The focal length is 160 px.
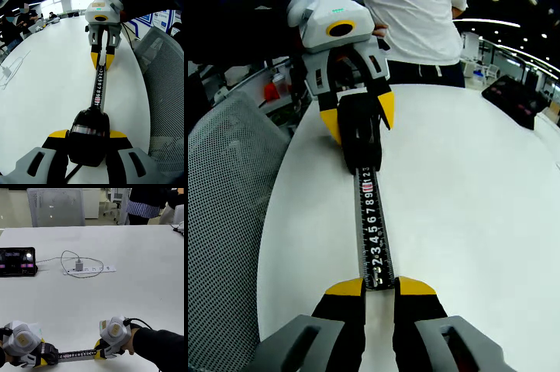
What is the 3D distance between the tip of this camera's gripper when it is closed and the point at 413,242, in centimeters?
3.7

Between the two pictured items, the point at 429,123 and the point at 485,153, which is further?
the point at 429,123

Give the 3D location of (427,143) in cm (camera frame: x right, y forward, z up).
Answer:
(7.5, 22.1, 6.1)

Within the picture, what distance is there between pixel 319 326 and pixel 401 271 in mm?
91

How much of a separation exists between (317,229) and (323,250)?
2.4 cm

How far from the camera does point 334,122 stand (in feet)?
0.634

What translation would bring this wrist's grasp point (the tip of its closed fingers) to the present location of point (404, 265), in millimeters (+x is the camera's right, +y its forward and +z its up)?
(17, 4, 4)

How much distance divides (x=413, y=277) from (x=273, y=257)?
0.140 meters

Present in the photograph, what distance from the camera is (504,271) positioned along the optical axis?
0.336 ft

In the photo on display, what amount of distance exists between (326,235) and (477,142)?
251 millimetres

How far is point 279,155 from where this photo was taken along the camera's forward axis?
10.83 inches

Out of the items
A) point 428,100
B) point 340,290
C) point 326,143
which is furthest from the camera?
point 428,100

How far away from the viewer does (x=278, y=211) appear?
0.564 ft

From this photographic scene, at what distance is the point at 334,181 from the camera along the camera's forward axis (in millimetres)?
191

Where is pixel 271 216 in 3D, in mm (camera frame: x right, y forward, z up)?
(-124, 168, -35)

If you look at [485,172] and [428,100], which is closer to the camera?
[485,172]

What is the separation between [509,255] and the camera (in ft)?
0.363

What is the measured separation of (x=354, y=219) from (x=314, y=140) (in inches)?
6.92

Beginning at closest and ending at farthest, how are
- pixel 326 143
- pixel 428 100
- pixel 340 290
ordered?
1. pixel 340 290
2. pixel 326 143
3. pixel 428 100

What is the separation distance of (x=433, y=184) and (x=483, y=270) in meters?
0.106

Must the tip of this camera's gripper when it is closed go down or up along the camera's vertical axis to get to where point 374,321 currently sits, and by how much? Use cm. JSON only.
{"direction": "down", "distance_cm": 3.5}

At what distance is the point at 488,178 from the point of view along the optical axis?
6.79 inches

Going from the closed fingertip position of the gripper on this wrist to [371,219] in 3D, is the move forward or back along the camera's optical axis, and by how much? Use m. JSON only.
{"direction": "forward", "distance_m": 0.031}

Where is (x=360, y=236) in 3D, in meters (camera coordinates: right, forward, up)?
(-0.013, 0.146, -0.047)

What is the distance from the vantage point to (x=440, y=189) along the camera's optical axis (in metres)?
0.169

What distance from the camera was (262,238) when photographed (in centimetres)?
15.2
